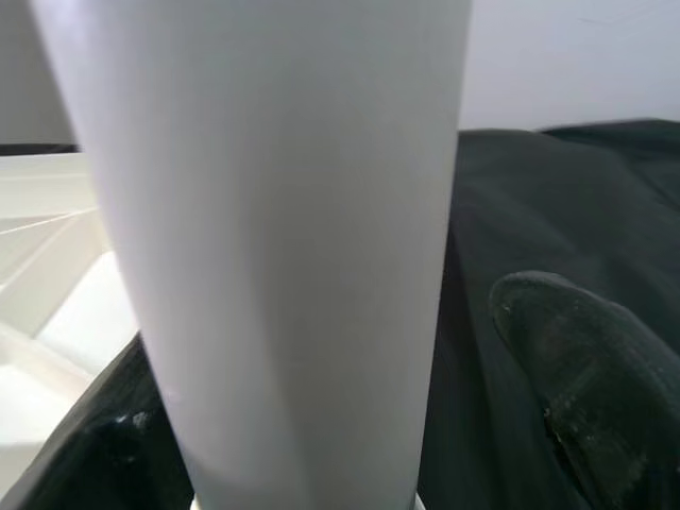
How far into the scene is point (353, 92), counting from the camera?
A: 24 millimetres B: 76 millimetres C: 14 millimetres D: 43 millimetres
=> D
Who's closer to the camera, point (549, 387) or point (151, 84)?
A: point (151, 84) B: point (549, 387)
=> A
From this vantage point, how far off is point (275, 476)?
A: 60 millimetres B: 89 millimetres
=> A
depth from camera for point (172, 434)
A: 36 millimetres B: 111 millimetres C: 63 millimetres
=> C
Please verify whether the lens is less than 30 millimetres from point (617, 415).
A: Yes B: No
=> B
For the log: distance between point (617, 415) and point (151, 84)?
A: 74 millimetres B: 49 millimetres C: 112 millimetres
=> A
